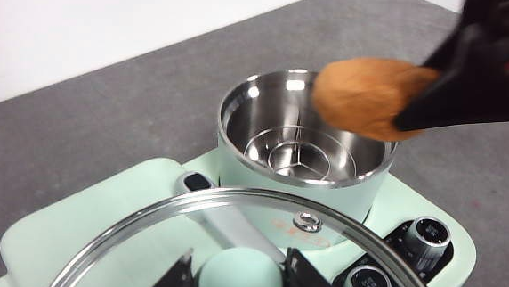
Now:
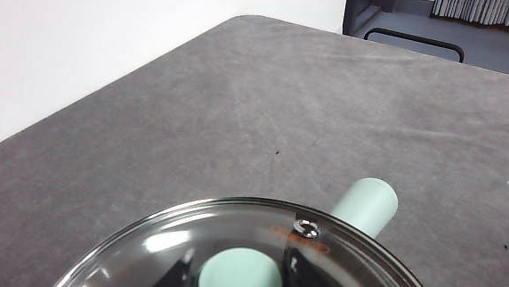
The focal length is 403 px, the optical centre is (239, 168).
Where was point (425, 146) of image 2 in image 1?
hidden
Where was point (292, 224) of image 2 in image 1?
moved
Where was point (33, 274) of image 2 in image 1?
[195, 116]
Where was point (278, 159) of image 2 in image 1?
hidden
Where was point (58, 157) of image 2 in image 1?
[212, 57]
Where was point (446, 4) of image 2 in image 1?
out of view
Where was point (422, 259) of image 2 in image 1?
[445, 164]
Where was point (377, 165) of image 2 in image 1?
hidden
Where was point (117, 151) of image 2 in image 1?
[251, 62]
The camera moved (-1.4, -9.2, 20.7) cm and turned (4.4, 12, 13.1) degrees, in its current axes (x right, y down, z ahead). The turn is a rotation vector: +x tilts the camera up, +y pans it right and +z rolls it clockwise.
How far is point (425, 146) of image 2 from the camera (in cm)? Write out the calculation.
Same point in image 1: hidden, so can't triangulate
Depth ~ 49.2 cm
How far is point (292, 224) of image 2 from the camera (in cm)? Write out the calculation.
Same point in image 1: it moved, so can't triangulate
Depth ~ 20.3 cm
